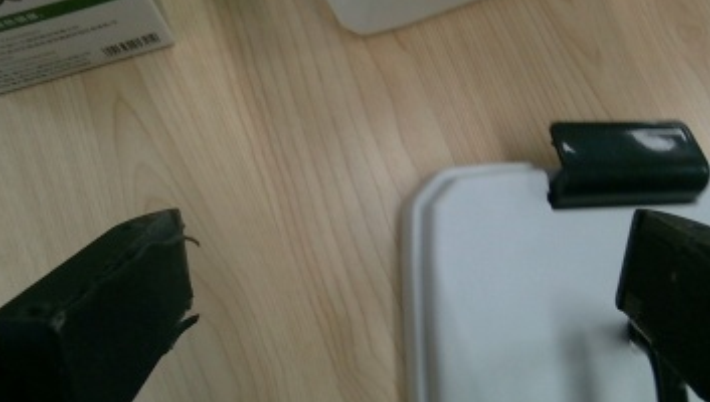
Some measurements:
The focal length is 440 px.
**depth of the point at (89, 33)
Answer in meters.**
0.167 meters

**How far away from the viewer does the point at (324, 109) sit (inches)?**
7.8 inches

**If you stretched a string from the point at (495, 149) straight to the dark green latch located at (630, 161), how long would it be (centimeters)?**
5.6 centimeters

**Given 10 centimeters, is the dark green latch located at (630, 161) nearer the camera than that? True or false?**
false

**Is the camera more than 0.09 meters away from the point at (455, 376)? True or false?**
true

